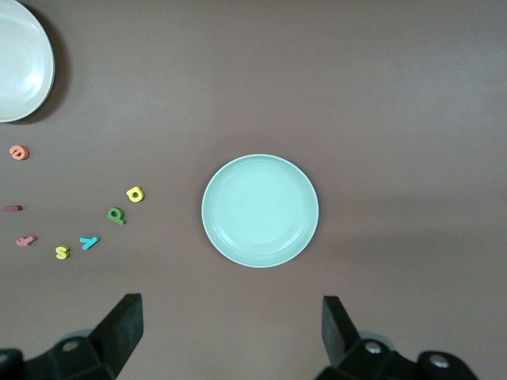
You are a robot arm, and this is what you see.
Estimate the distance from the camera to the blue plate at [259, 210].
542 mm
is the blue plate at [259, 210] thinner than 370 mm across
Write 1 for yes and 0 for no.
1
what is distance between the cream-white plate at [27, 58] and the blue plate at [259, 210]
469 mm
